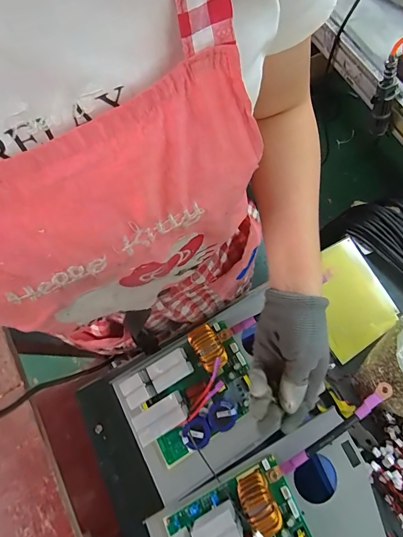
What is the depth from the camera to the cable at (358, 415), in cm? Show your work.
Edge pixels: (273, 479), (391, 385)
True span parallel to the image plane ≈ 19.1 cm
Span in the image = √((391 - 273)² + (479 - 385)²) = 151 px
Focal length ≈ 340 px
Depth = focal length × true span / span in the image = 340 × 19.1 / 151 = 43.0 cm
